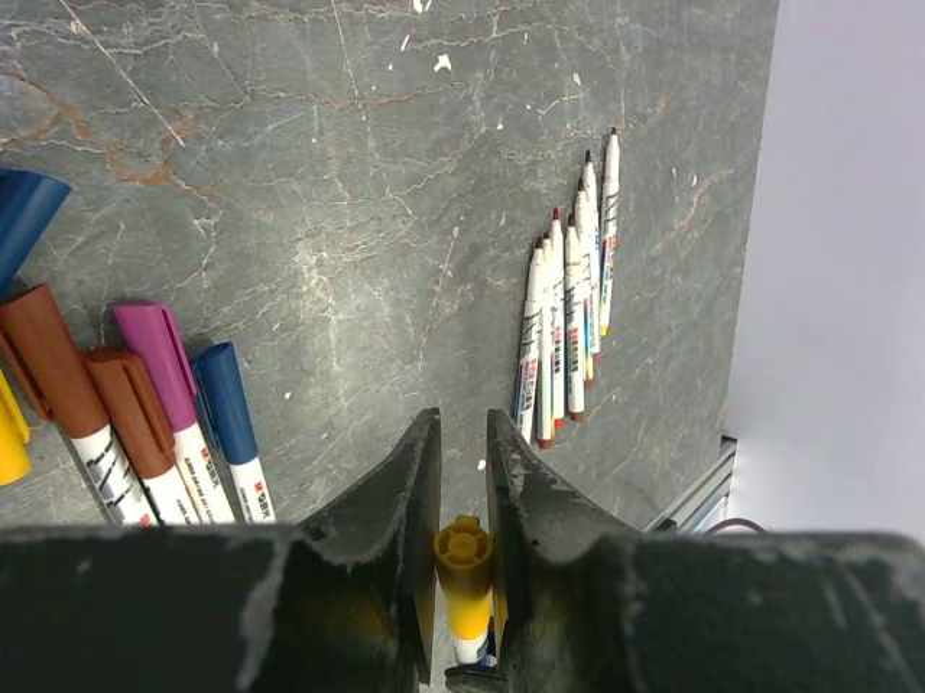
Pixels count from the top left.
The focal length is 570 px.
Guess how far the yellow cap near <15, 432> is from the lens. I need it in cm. 14.4
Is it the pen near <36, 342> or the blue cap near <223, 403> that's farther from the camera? blue cap
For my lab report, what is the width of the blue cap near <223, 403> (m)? 0.015
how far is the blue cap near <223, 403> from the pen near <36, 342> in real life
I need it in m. 0.054
